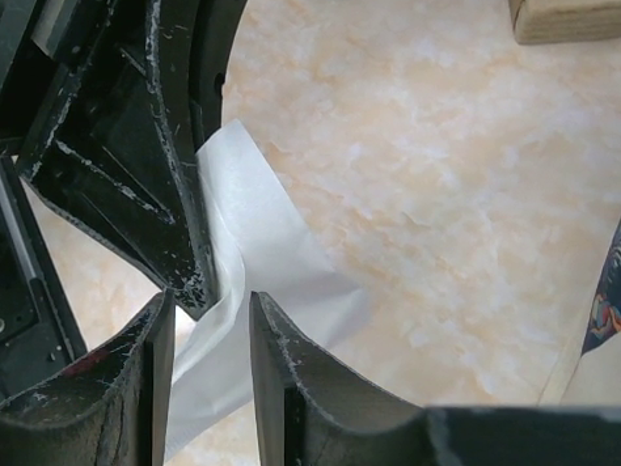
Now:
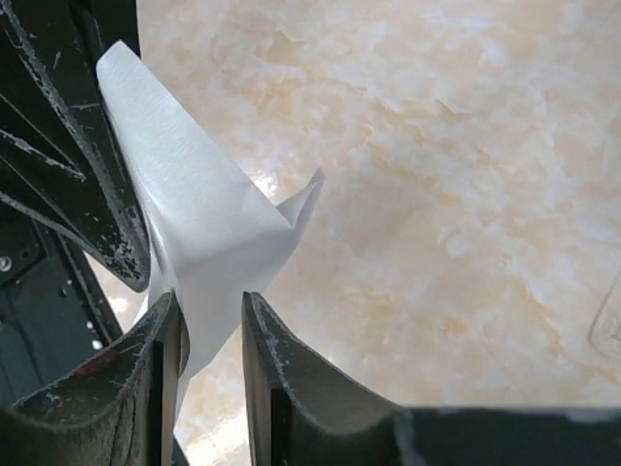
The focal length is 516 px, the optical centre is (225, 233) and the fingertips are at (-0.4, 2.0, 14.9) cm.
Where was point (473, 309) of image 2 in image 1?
[432, 394]
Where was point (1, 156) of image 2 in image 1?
[95, 205]
